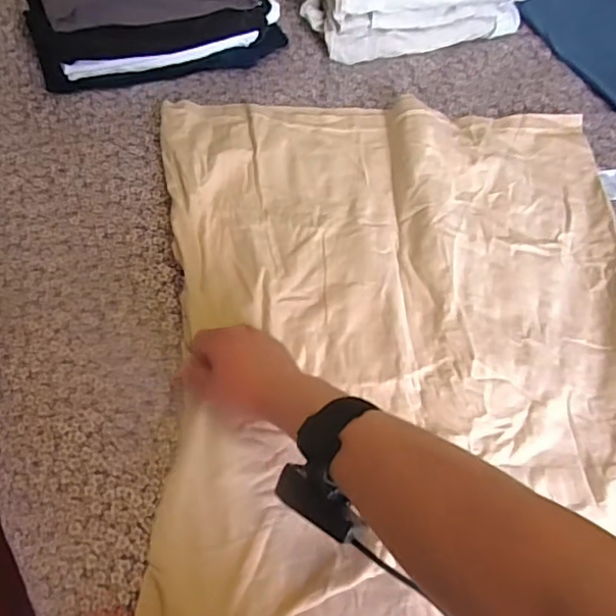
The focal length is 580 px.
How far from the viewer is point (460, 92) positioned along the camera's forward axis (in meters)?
0.780

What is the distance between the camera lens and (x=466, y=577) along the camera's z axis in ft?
0.987

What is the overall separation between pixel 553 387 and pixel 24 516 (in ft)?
1.663

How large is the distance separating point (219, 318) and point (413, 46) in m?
0.486

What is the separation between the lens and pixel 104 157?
25.50 inches

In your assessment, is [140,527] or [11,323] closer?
[140,527]

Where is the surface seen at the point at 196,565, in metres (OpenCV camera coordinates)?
(-0.091, 0.210, 0.461)

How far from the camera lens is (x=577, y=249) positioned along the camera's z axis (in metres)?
0.673

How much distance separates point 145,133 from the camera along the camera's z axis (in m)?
0.679

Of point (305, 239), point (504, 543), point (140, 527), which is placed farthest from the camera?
point (305, 239)

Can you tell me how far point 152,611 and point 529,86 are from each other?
29.99 inches

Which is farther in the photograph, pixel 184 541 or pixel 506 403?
pixel 506 403

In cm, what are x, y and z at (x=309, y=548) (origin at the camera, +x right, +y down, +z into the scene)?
(0.1, 20.1, 48.4)

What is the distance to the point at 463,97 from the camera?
2.546 ft

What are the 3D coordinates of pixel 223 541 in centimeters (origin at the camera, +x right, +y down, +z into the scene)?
(-7.0, 19.3, 47.2)

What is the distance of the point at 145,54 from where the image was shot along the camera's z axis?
690 mm

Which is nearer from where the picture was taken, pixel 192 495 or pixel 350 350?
pixel 192 495

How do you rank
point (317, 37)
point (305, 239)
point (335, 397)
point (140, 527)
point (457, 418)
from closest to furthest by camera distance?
point (335, 397)
point (140, 527)
point (457, 418)
point (305, 239)
point (317, 37)

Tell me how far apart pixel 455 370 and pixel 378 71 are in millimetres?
437

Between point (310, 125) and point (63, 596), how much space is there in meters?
0.566

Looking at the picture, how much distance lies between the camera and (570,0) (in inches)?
33.77

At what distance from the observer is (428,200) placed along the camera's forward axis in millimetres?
655

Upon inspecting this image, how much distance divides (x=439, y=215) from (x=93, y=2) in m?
0.452
